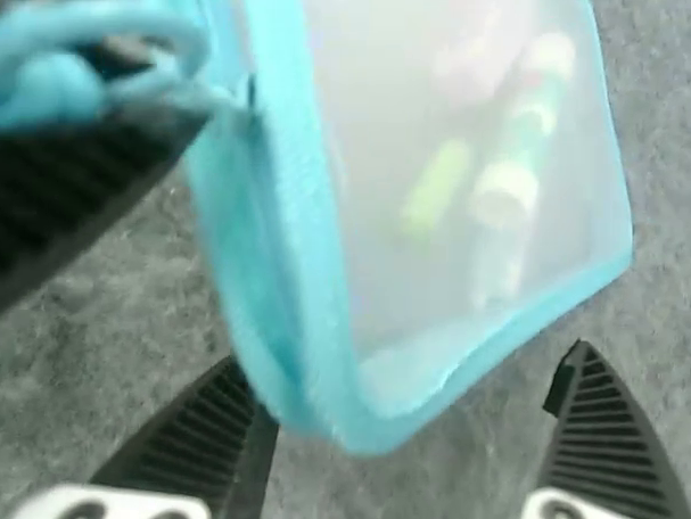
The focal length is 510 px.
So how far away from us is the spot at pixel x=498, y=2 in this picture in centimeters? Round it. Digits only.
22
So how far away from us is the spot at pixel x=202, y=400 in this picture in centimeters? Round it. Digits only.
10
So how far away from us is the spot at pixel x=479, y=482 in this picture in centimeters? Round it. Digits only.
21
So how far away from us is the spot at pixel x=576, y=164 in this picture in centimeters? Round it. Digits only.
22
